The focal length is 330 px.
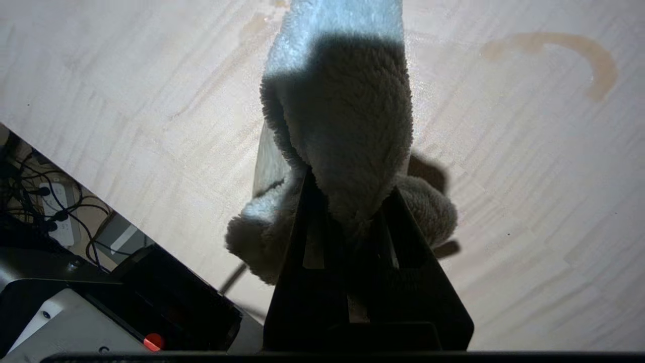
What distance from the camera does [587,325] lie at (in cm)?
25.5

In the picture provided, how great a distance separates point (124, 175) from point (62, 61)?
0.297ft

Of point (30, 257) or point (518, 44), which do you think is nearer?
point (518, 44)

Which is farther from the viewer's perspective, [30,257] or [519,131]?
[30,257]

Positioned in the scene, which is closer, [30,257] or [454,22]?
[454,22]

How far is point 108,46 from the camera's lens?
0.228 m

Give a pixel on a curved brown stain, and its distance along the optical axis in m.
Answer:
(600, 62), 0.210 m

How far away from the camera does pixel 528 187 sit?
9.15 inches

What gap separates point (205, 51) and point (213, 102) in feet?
0.114

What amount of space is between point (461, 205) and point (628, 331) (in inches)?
6.76

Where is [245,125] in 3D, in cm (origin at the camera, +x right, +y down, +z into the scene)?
(-5.6, -4.2, 23.5)

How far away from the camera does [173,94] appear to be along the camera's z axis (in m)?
0.233

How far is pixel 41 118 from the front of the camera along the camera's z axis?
245 mm

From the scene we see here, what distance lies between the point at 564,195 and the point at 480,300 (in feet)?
0.329

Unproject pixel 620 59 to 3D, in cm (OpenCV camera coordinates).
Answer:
(19.3, -8.0, 20.9)

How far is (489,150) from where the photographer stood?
8.98 inches

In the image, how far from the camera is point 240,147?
0.785 ft

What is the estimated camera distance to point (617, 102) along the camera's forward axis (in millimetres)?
215
